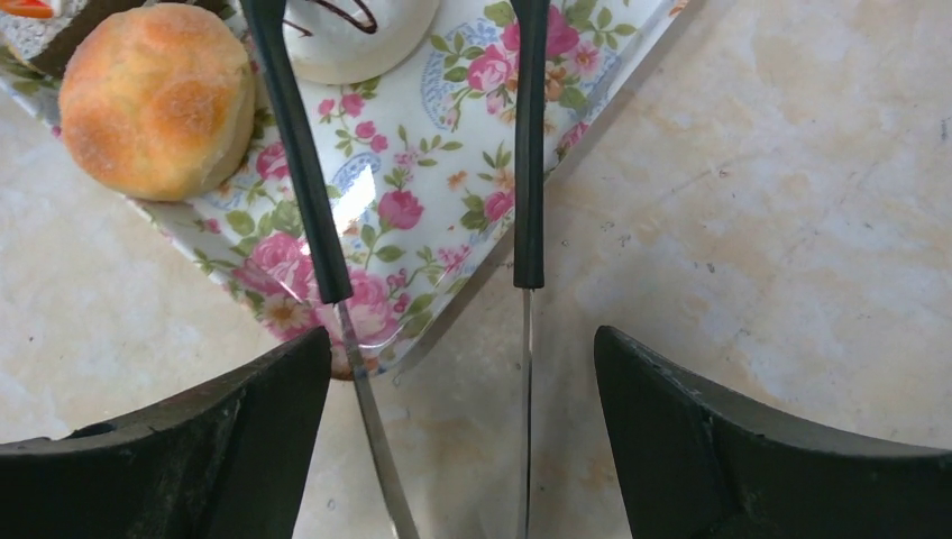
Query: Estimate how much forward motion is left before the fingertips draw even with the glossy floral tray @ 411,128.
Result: 2.8 inches
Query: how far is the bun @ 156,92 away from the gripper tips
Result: 4.8 inches
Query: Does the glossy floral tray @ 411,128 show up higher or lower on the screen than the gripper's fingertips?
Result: higher
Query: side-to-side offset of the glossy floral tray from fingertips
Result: left: 0.8 inches
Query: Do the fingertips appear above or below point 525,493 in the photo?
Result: above
